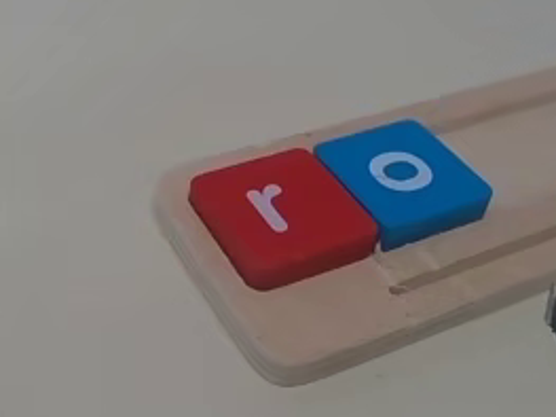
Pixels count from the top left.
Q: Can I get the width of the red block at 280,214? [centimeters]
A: About 3.1 centimeters
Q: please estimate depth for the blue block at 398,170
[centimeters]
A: About 18.7 centimeters
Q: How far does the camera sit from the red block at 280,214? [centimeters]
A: About 17.5 centimeters
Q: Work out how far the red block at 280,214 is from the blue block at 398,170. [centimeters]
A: About 3.2 centimeters
